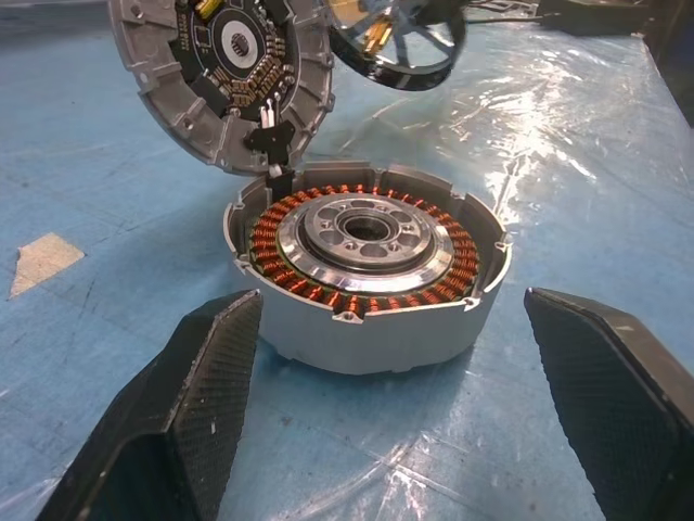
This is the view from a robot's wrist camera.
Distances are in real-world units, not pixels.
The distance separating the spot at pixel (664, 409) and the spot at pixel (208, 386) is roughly 0.07m.
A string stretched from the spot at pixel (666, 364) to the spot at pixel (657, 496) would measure 0.02m.
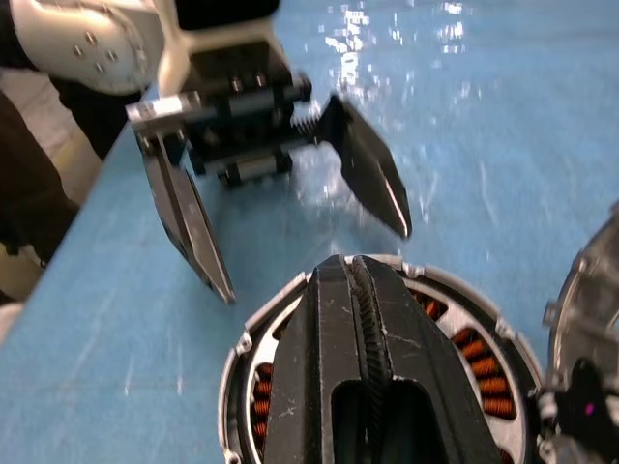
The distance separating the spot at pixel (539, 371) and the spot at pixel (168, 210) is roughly 0.13m.
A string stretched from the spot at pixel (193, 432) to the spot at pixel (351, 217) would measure 0.12m.
